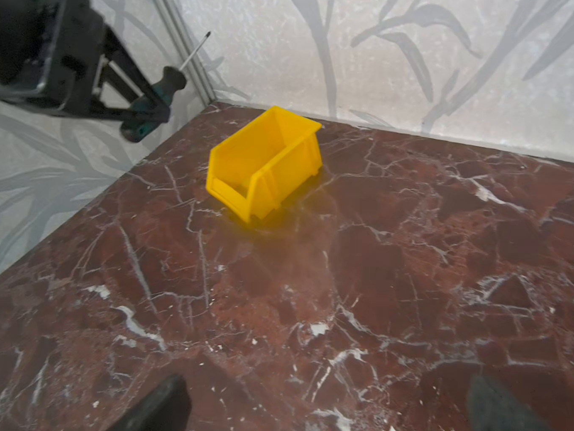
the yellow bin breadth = 0.135 m
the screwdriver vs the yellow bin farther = the yellow bin
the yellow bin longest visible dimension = 0.200 m
